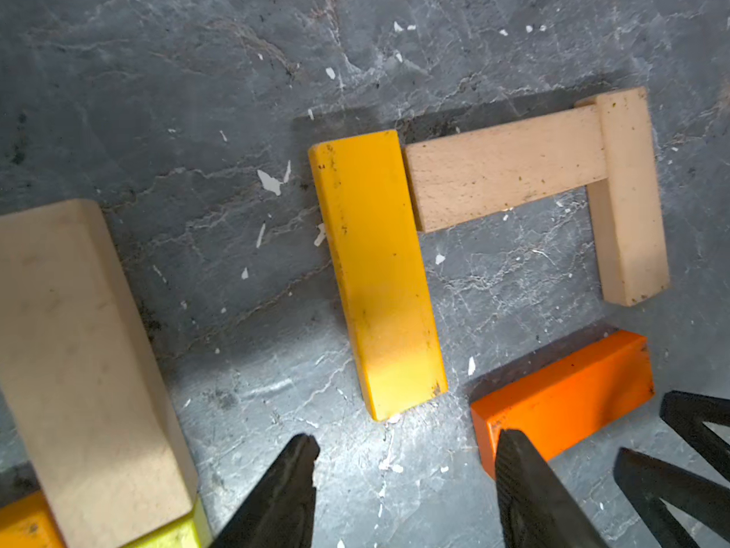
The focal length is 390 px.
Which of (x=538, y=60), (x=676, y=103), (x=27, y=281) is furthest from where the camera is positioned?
(x=676, y=103)

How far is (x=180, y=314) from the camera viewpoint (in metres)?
0.13

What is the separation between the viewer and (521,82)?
0.15 meters

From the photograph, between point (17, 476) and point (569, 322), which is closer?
point (17, 476)

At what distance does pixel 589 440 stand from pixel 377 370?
122 mm

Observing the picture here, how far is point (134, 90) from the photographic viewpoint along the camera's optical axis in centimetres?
12.2

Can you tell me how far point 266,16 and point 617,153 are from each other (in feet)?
0.48

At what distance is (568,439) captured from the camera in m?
0.16

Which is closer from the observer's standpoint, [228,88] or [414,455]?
[228,88]

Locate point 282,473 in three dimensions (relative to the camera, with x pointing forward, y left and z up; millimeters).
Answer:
(84, 16, -37)

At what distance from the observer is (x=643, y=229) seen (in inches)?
6.35

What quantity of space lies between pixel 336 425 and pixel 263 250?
0.214 feet

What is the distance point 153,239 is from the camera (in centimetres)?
12.8

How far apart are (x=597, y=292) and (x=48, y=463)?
0.20 m

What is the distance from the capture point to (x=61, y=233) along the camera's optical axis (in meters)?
0.11

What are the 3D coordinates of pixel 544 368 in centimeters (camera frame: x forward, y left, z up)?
(16.9, -8.0, -3.9)

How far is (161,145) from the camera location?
0.12m

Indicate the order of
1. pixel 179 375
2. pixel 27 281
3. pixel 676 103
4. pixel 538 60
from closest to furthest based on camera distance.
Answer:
pixel 27 281
pixel 179 375
pixel 538 60
pixel 676 103

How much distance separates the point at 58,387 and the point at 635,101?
8.78 inches

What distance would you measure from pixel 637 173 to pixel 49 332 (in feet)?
0.70

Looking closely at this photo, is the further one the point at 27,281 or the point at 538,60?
the point at 538,60

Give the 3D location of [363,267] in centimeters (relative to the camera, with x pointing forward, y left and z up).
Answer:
(13.1, 0.0, 0.3)

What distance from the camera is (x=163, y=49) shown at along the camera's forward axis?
0.12 meters
